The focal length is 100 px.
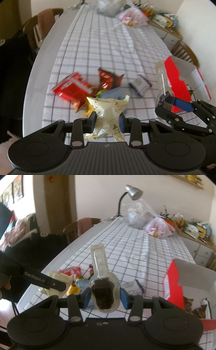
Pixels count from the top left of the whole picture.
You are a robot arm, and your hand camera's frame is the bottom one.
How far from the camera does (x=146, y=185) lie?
791mm

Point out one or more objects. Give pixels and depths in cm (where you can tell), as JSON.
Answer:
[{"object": "box", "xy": [189, 282], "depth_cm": 30.2}, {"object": "chocolate lollipop", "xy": [103, 292], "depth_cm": 13.7}, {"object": "desk lamp", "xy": [133, 191], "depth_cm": 68.3}, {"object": "cluttered sideboard", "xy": [194, 231]}]

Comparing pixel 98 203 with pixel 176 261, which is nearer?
pixel 176 261

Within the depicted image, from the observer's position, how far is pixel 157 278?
0.36 m

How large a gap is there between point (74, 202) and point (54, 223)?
33.38 inches

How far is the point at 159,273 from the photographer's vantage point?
381 millimetres

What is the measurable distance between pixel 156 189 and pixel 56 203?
2.21m

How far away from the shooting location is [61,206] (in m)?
2.11

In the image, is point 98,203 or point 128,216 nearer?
point 128,216

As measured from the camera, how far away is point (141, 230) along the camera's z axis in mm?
764

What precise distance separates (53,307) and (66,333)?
0.03 m

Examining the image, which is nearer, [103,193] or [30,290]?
[30,290]

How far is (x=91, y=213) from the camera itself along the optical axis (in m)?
1.21

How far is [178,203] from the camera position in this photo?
76.8 centimetres

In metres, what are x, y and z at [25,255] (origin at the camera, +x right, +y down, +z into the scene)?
(-0.608, -0.084, 0.578)

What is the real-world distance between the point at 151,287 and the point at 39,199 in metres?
2.33

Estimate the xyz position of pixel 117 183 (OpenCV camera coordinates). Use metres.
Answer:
(0.137, -0.975, 0.868)

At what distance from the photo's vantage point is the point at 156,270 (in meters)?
0.40
